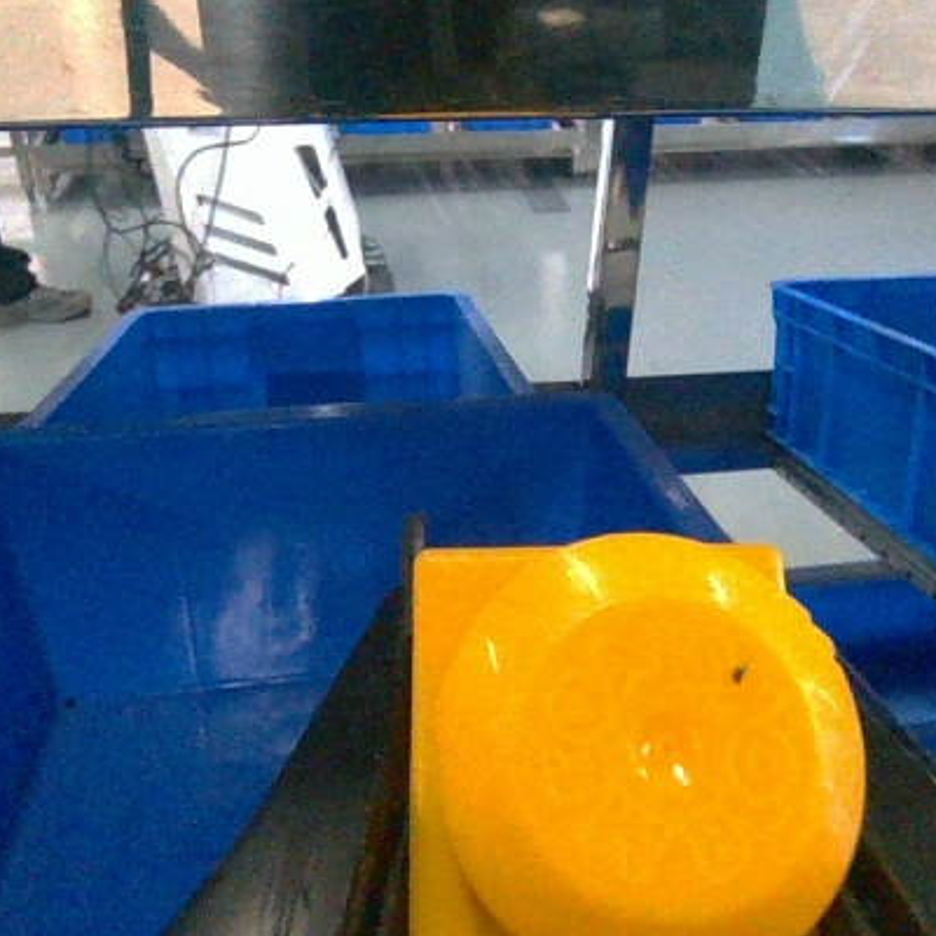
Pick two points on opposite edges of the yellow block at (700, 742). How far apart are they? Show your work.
Physical size ≈ 3.1 cm
Opposite edges: (410, 742), (862, 742)
Apparent size = 862 - 410 = 452 px
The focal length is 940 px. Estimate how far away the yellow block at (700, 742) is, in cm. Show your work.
Depth = focal length * physical size / apparent size = 940 * 3.1 / 452 = 6.4 cm
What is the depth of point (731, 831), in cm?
6.0
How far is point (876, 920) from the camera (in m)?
0.06
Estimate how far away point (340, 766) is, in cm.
6.5
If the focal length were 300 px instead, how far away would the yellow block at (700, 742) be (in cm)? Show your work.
Depth = focal length * physical size / apparent size = 300 * 3.1 / 452 = 2.1 cm
